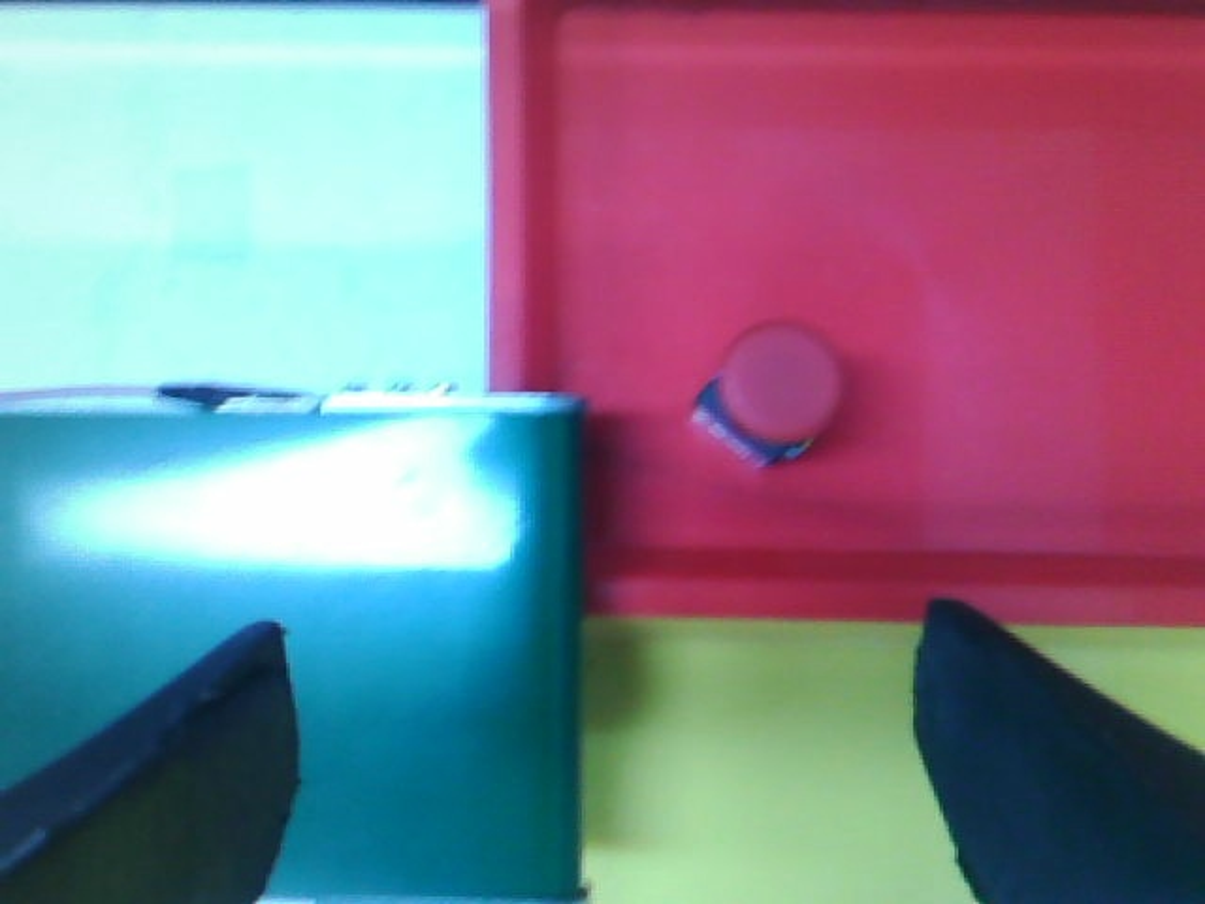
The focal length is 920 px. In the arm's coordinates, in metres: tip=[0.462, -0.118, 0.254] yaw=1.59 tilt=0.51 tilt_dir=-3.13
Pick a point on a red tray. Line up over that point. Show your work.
Red tray: at (955, 189)
Spot straight below the gripper: (614, 612)
Error right in the picture ≈ 0.133 m
Error up in the picture ≈ 0.156 m
Picture right, in the arm's axes = (cos(yaw), sin(yaw)) = (cos(1.59), sin(1.59)) = (-0.019, 1.000)
Picture up, in the arm's axes = (-sin(yaw), cos(yaw)) = (-1.000, -0.019)
Move = error right × picture right + error up × picture up = 0.133 × (-0.019, 1.000) + 0.156 × (-1.000, -0.019) = (-0.159, 0.130) m
Goal = tip + move = (0.462, -0.118) + (-0.159, 0.130) = (0.303, 0.012) m
Distance to move = √((-0.159)² + 0.130²) = 0.205 m
Lined up before the move (within 0.02 m)? 0.205 ≥ 0.02, so no
